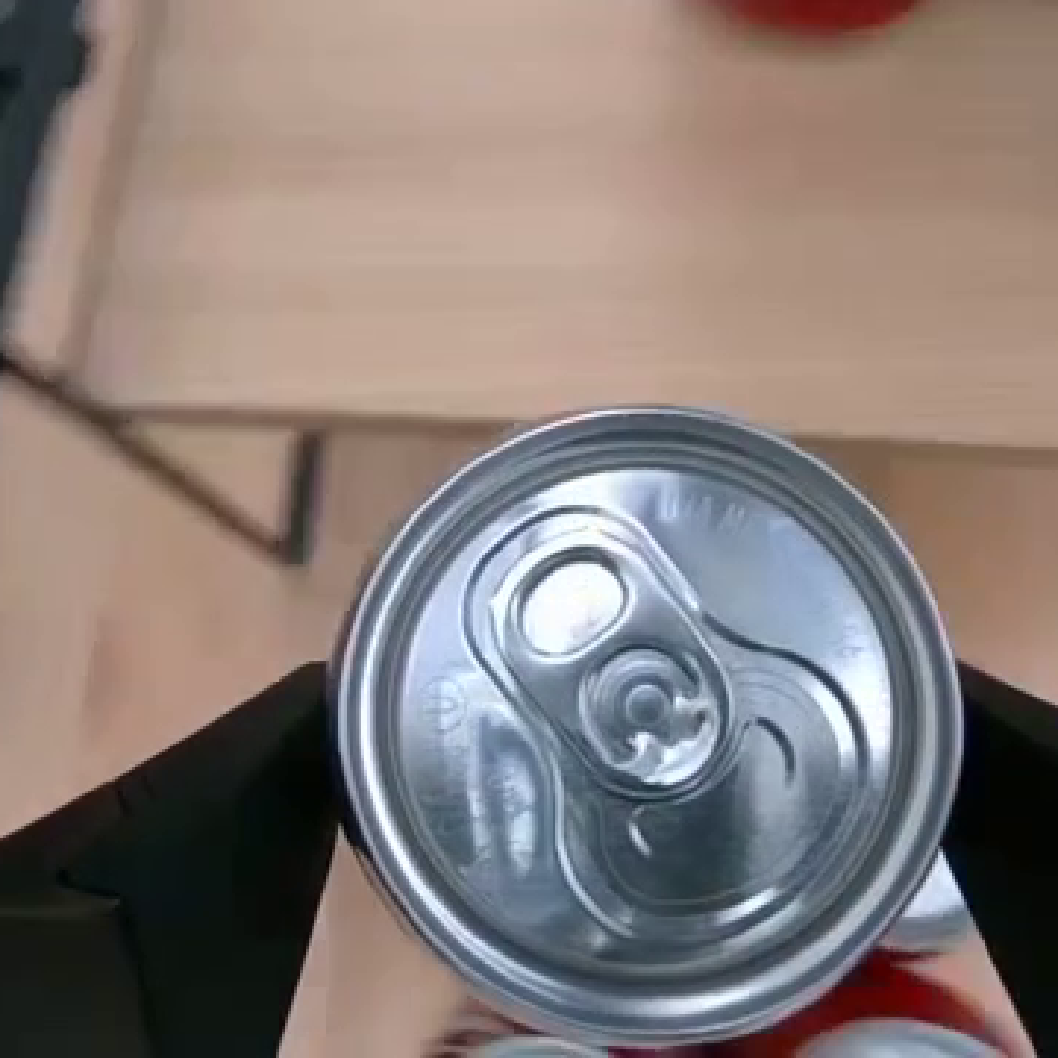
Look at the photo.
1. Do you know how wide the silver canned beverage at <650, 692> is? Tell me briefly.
About 5.9 cm across.
